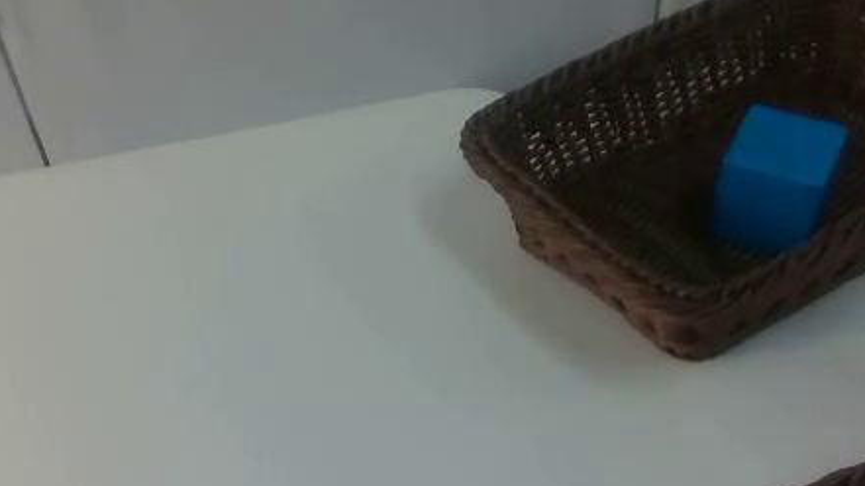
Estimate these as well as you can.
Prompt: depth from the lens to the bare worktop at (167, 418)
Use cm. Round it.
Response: Close to 60cm.

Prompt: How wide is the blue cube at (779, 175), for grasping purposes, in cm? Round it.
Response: Approximately 5cm.

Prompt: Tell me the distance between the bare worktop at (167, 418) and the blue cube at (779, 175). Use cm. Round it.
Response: Estimated: 32cm.

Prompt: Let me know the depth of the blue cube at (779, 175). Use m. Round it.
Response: Depth: 0.58m.

